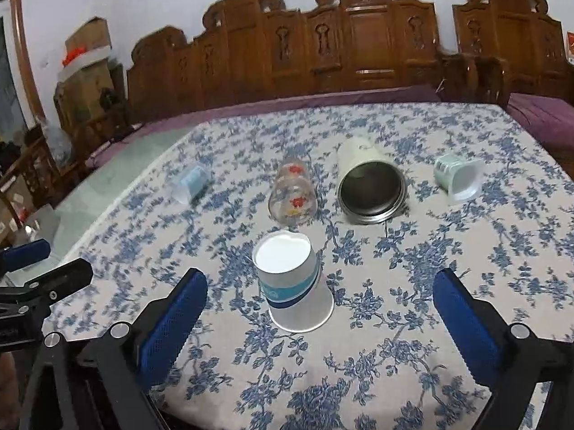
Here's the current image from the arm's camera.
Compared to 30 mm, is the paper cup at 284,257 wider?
Yes.
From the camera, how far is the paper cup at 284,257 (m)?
0.228 m.
